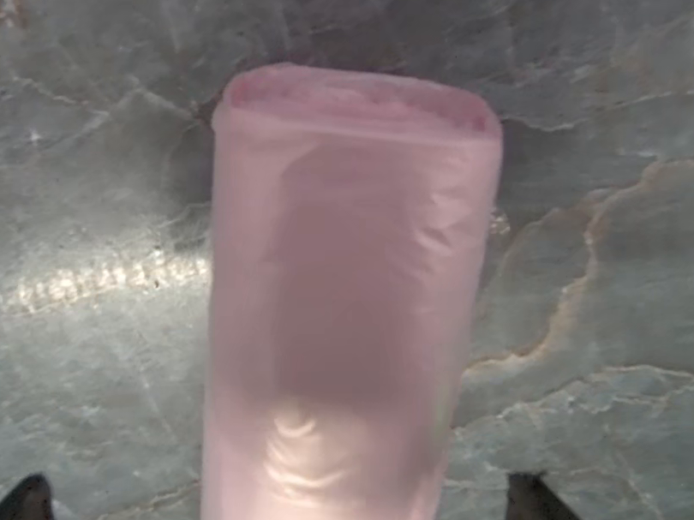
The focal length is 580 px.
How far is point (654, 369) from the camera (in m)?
0.139
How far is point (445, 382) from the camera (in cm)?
9.8
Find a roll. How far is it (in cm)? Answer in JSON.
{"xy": [345, 352], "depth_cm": 9.1}
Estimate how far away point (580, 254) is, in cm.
13.0
